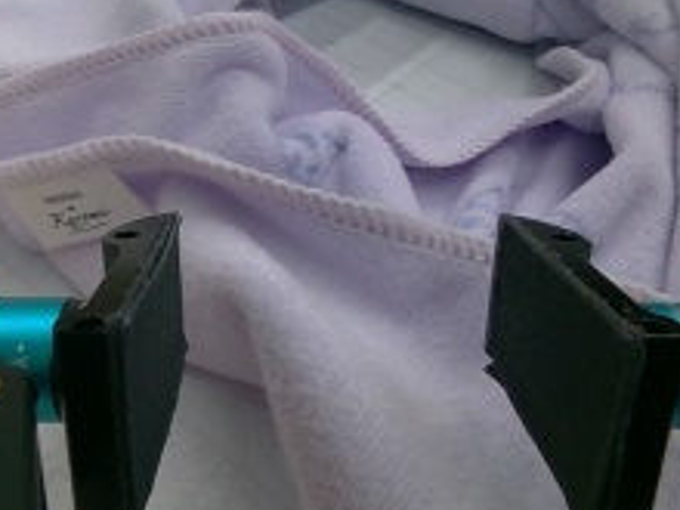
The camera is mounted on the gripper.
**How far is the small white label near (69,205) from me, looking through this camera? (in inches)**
approximately 5.9 in

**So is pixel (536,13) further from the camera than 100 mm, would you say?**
yes

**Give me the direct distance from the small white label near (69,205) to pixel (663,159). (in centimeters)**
approximately 16.4 cm

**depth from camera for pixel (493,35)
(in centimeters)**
approximately 27.1 cm

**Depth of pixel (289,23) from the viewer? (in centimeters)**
approximately 25.1 cm

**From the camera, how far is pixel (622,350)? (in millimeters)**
approximately 74 mm

